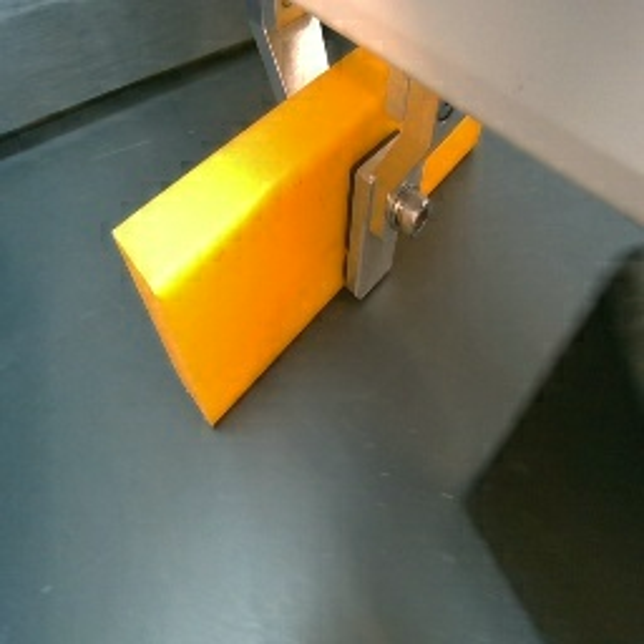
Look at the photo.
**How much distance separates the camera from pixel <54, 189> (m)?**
Around 0.181 m.

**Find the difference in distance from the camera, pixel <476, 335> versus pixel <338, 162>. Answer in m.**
Estimated 0.028 m.

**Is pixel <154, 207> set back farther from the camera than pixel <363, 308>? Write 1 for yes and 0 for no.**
0

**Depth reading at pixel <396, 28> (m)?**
It's roughly 0.068 m from the lens.

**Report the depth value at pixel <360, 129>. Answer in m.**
Pixel <360, 129> sits about 0.108 m away.

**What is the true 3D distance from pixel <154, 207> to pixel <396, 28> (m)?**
Close to 0.061 m.

